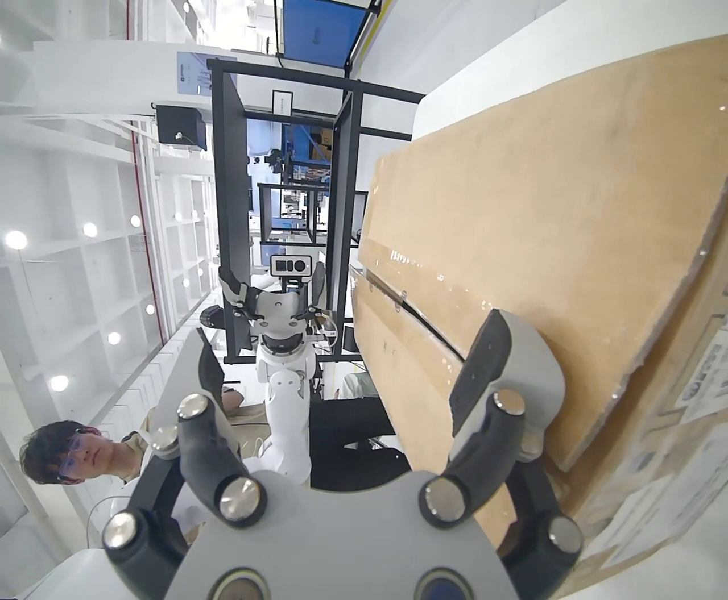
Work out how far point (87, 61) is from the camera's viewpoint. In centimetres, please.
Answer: Approx. 235.1 cm.
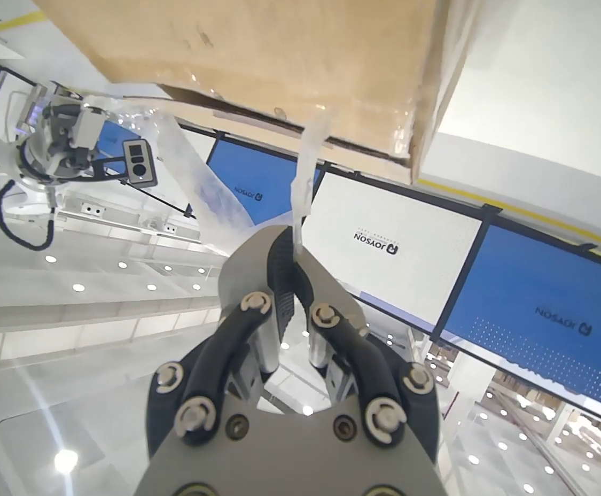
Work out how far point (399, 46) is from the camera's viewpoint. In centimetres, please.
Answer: Approx. 9.3 cm.
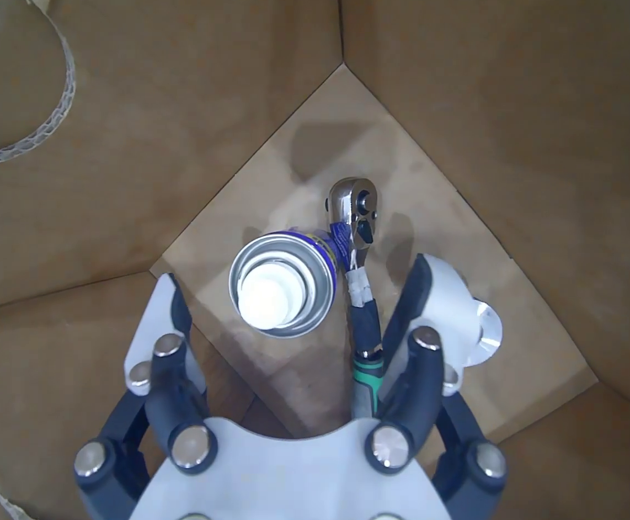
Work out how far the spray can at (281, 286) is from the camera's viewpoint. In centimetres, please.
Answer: Approx. 9.7 cm.
